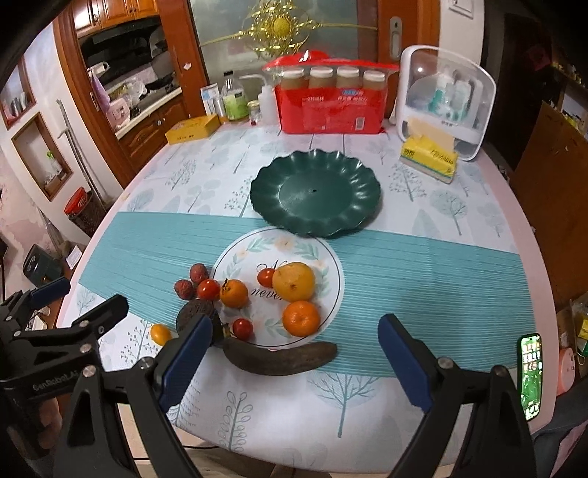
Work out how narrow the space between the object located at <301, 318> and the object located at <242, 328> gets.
4.1 centimeters

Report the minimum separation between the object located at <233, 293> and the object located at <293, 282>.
3.8 centimeters

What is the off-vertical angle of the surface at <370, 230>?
90°

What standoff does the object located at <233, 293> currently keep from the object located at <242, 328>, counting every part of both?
1.8 centimeters

